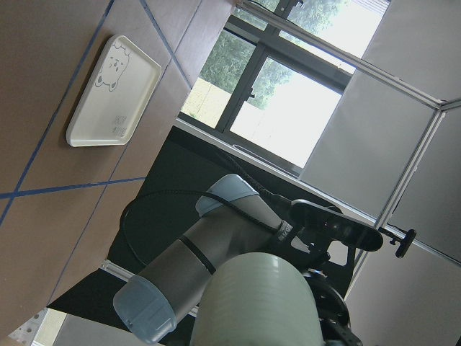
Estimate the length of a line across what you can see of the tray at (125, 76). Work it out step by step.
Real size ≈ 22.4 cm
Edges: (92, 145), (138, 48)
Apparent size = √((138 - 92)² + (145 - 48)²) = 107 px
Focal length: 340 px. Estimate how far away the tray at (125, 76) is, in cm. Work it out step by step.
Distance = focal length · real size / apparent size = 340 · 22.4 / 107 = 71.2 cm
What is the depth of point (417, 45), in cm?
212.4
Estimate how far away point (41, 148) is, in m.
0.547
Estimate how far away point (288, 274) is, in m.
0.291
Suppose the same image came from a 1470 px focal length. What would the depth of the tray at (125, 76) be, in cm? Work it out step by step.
Distance = focal length · real size / apparent size = 1470 · 22.4 / 107 = 307.7 cm
